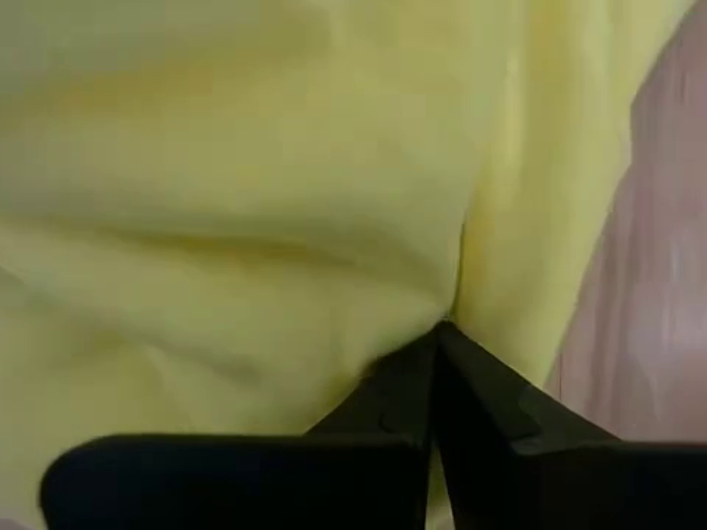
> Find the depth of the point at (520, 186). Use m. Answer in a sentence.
The distance between the lens and the point at (520, 186) is 0.122 metres.
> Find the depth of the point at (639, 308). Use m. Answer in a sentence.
The distance between the lens and the point at (639, 308) is 0.131 metres.
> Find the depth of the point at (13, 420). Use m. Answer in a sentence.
The distance between the lens and the point at (13, 420) is 0.103 metres.
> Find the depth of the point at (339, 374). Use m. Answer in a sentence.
The distance between the lens and the point at (339, 374) is 0.105 metres.
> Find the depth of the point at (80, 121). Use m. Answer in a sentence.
The distance between the lens and the point at (80, 121) is 0.108 metres.
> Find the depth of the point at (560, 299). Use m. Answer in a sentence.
The distance between the lens and the point at (560, 299) is 0.120 metres.
